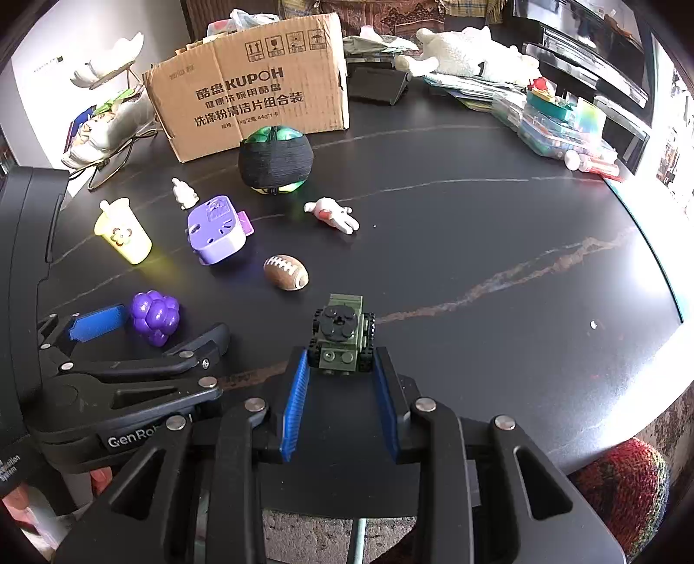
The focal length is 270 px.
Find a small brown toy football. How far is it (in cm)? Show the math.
Pixel: (283, 271)
Edge pixels: (271, 257), (302, 288)
Apparent span = √((302 − 271)² + (288 − 257)²) = 44 px
Physical span ≈ 2.7 cm
Depth = focal length × physical span / apparent span = 270 × 2.7 / 44 = 16.6 cm
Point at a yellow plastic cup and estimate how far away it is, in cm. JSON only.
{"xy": [116, 224], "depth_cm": 16.0}
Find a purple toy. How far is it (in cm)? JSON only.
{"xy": [155, 314], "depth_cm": 14.2}
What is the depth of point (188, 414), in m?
0.079
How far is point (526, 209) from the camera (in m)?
0.188
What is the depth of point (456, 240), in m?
0.176
